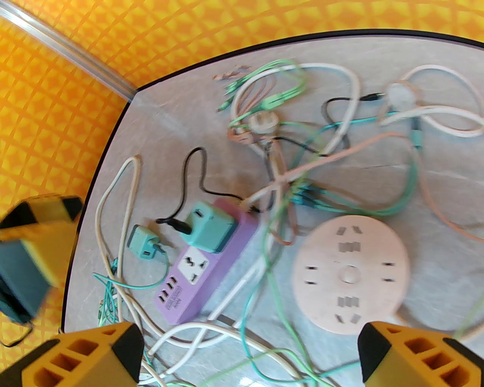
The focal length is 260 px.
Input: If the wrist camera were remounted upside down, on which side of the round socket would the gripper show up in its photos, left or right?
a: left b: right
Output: b
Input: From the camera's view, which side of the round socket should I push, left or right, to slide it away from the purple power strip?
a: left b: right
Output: a
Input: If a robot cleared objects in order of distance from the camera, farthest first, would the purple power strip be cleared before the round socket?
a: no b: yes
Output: b
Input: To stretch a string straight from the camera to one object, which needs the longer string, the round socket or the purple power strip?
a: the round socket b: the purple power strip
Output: b
